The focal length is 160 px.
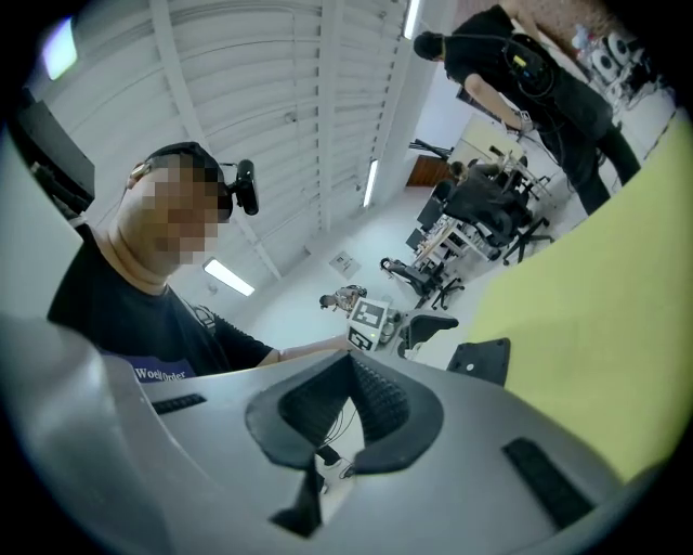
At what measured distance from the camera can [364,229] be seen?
4037 mm

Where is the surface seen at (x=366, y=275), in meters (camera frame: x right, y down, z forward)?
(0.401, -0.028, 3.540)

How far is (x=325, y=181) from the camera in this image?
2.476 meters

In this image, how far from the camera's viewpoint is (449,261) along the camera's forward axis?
368.7 cm

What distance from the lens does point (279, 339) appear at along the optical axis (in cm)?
296.6

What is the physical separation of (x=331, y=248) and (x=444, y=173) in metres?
4.964

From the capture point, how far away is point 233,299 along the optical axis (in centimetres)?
285.5

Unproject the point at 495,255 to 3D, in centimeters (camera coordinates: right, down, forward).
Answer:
(191.4, -28.5, 169.5)

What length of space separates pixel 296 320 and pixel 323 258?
4.759 feet

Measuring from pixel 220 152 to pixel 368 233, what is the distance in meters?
3.386

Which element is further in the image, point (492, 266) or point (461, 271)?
point (461, 271)

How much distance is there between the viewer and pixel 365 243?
3.872 meters

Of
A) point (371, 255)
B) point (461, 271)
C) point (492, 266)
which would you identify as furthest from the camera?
point (371, 255)

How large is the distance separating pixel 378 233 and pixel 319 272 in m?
1.780

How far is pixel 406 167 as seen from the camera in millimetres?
4039

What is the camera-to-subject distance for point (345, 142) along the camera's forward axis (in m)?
2.268
